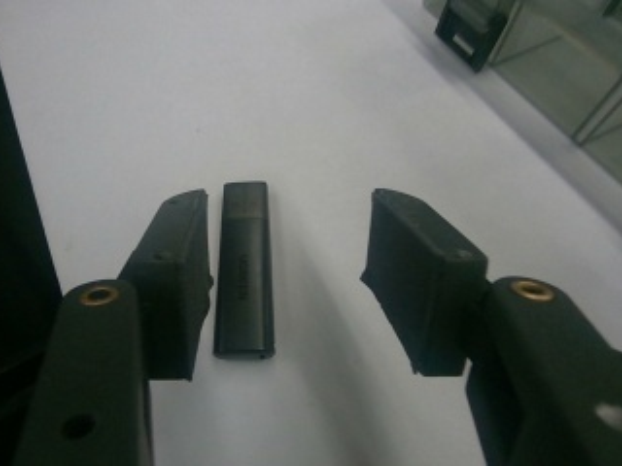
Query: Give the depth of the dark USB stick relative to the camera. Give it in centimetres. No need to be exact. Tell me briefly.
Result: 13 cm.
